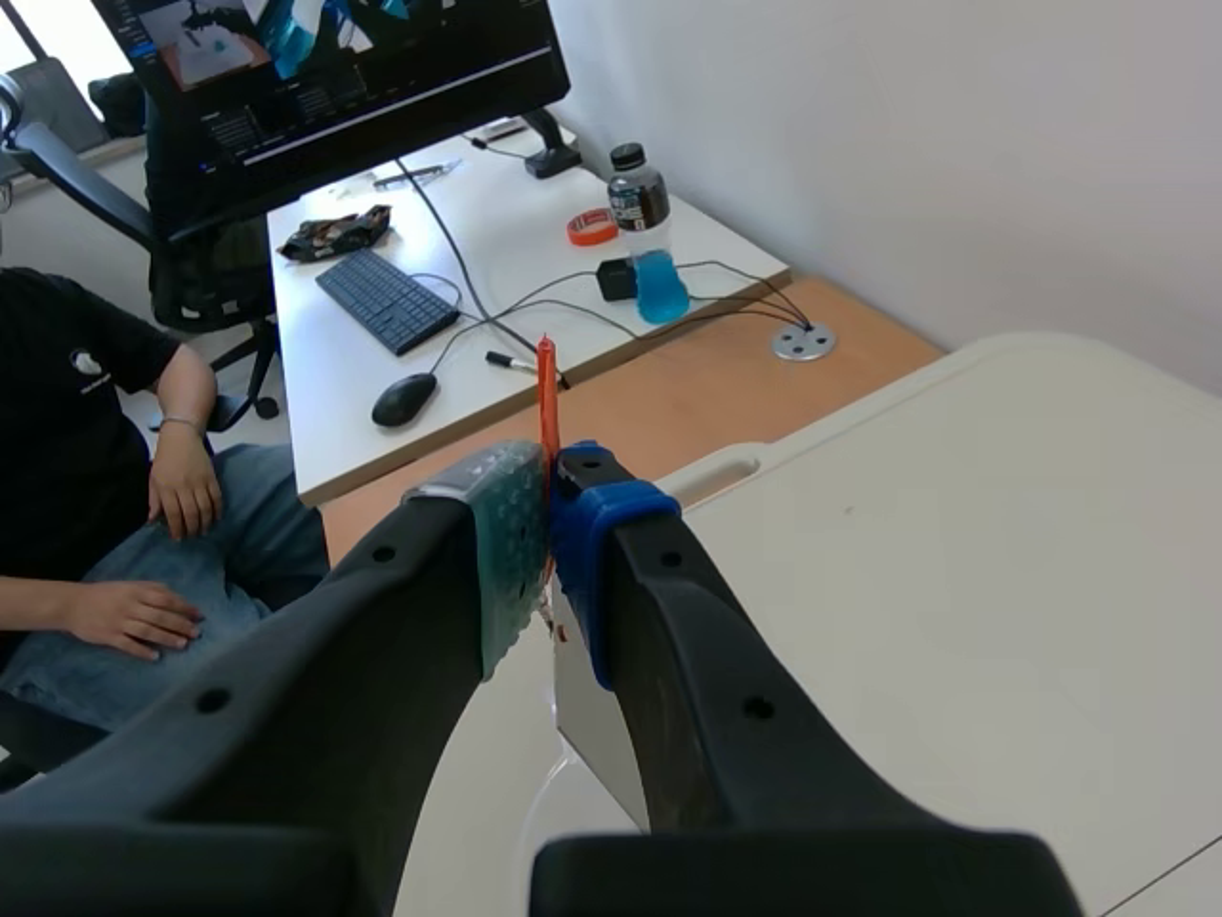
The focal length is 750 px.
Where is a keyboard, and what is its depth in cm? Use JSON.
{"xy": [396, 310], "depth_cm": 118.2}
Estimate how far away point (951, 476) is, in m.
0.42
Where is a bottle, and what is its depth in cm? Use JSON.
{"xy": [638, 186], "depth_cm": 86.8}
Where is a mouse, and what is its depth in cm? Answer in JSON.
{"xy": [405, 400], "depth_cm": 96.9}
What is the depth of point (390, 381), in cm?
105.0
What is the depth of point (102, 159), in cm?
274.1
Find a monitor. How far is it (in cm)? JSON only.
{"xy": [302, 94], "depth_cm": 113.9}
